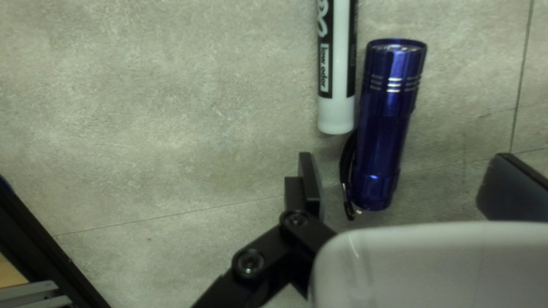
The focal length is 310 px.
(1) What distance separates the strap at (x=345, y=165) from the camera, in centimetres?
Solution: 17.6 cm
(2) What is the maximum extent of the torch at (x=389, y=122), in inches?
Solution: 3.5 in
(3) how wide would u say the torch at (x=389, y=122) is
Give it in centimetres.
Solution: 2.3 cm
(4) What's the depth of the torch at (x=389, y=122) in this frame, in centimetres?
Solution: 14.0 cm
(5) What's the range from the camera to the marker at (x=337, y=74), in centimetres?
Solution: 13.7 cm
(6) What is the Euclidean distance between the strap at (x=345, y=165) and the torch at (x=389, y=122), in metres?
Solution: 0.044 m
